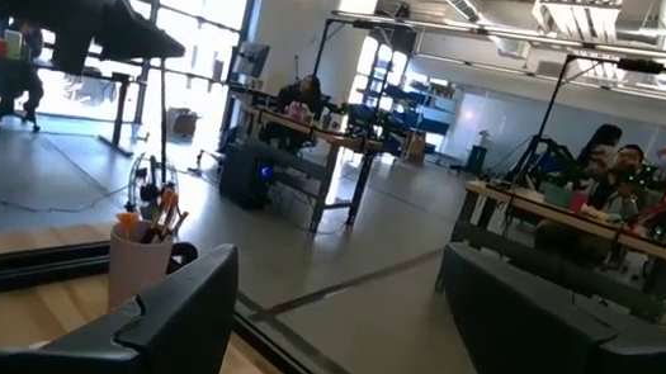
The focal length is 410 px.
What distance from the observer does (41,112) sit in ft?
13.158

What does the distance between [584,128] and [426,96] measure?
175.9 centimetres

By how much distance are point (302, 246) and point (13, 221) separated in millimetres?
1851

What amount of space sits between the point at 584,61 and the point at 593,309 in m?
3.977

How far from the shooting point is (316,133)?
327.5 centimetres

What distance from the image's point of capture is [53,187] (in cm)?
286.6

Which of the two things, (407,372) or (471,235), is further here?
(471,235)

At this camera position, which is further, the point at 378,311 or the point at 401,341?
the point at 378,311

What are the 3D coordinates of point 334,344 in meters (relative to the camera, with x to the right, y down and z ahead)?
(0.004, 0.784, 2.042)

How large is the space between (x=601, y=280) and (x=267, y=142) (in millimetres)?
2703

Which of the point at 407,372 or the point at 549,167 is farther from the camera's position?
the point at 549,167

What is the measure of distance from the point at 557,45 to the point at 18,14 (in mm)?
5251

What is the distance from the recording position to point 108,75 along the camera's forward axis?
4174 mm

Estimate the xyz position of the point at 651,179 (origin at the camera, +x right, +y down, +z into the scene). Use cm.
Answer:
(191.2, -4.5, 255.8)

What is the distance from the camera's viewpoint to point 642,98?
442.5 cm

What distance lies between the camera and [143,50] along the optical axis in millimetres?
360

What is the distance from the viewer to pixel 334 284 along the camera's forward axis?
2.660m

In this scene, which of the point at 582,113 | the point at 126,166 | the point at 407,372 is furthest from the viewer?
the point at 582,113

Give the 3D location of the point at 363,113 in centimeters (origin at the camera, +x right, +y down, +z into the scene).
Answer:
(26.3, -64.9, 367.2)

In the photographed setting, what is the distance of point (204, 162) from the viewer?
14.153 feet

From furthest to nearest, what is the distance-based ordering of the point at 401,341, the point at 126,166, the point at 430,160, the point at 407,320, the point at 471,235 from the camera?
the point at 430,160, the point at 126,166, the point at 471,235, the point at 407,320, the point at 401,341

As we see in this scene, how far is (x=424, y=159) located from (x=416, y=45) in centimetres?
144.5

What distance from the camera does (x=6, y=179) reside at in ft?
9.155
